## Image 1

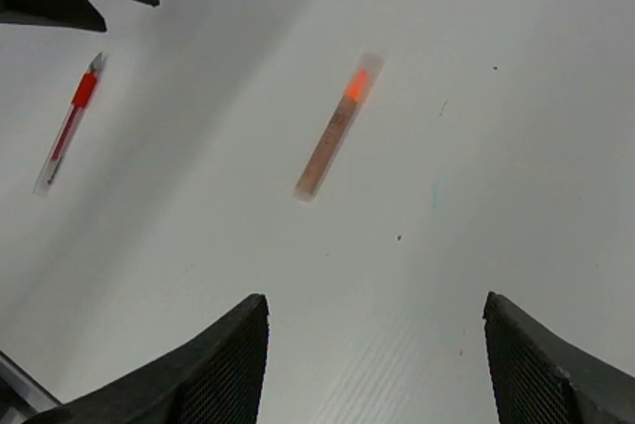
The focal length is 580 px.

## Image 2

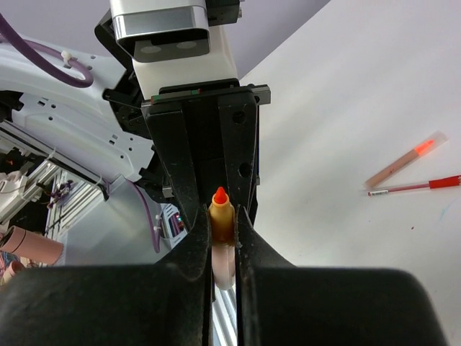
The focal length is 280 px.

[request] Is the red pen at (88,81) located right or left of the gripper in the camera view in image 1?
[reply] Left
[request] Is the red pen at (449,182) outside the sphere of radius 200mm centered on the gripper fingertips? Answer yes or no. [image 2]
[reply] Yes
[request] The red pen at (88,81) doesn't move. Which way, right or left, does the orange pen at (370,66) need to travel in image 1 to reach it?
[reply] Left
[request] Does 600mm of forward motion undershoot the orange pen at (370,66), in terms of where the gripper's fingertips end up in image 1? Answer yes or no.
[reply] No
